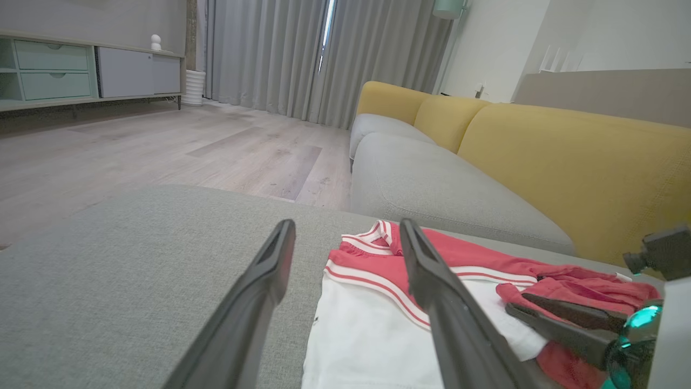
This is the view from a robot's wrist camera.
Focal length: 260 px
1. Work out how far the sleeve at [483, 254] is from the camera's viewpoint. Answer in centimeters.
In this image, the depth of the sleeve at [483, 254] is roughly 36.1 cm.
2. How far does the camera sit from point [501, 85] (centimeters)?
The camera sees point [501, 85] at a depth of 182.4 cm.
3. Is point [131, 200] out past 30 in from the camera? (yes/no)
No.
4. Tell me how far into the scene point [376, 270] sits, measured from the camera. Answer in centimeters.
The camera sees point [376, 270] at a depth of 27.6 cm.
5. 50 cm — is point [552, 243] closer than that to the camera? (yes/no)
No.
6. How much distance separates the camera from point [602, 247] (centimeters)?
In camera coordinates, point [602, 247] has a depth of 66.5 cm.
